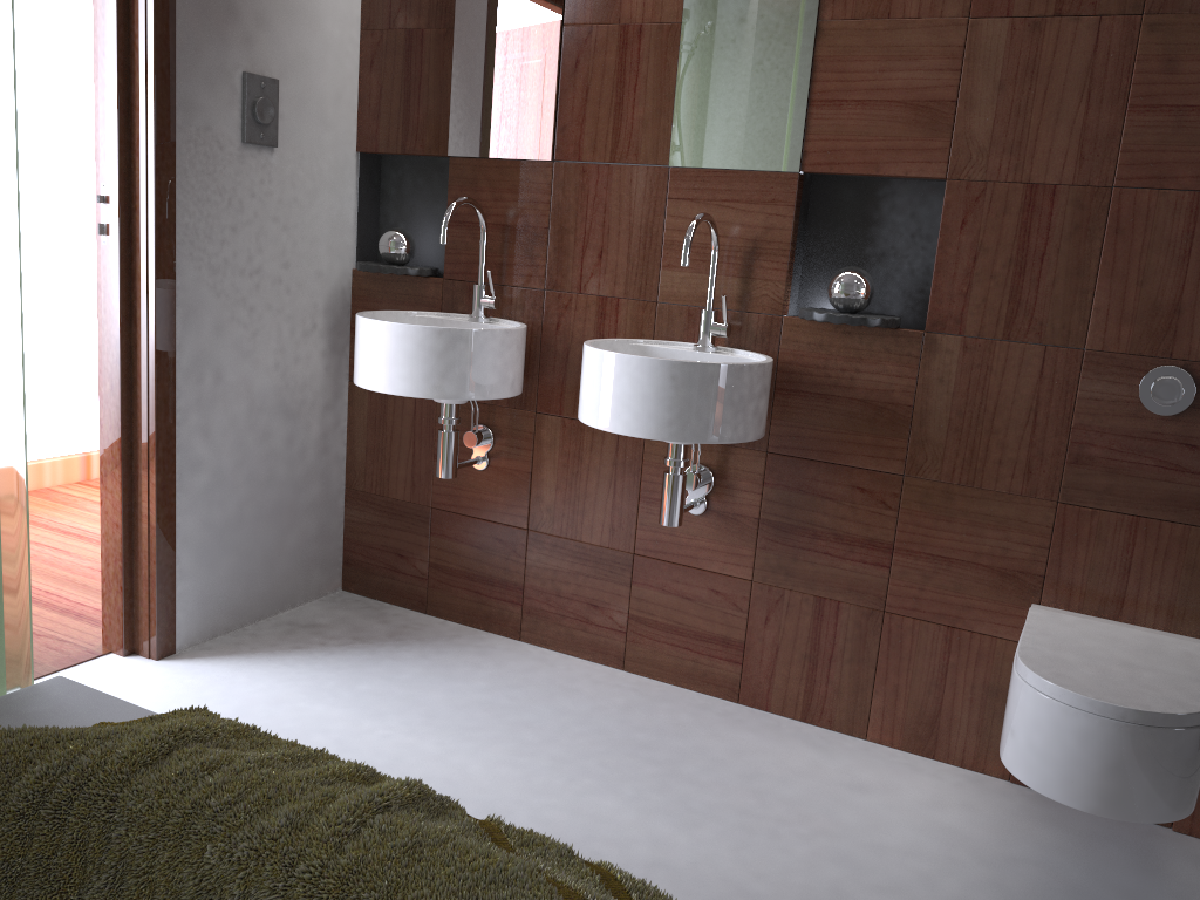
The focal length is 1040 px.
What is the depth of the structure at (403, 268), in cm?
285.4
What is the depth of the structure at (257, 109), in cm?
253.2
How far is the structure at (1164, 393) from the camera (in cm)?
201.5
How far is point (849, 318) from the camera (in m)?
2.291
